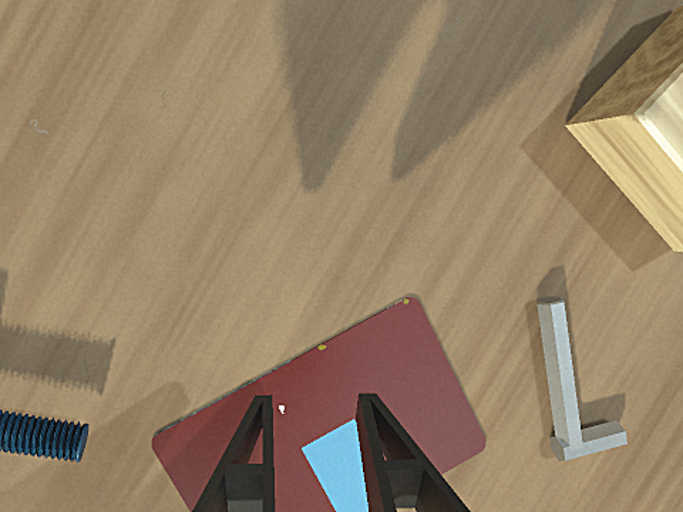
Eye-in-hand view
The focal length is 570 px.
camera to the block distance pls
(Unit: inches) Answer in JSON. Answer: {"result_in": 5.4}
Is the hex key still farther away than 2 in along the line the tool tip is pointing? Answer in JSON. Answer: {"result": false}
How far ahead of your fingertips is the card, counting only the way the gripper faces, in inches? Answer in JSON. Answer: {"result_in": 1.0}
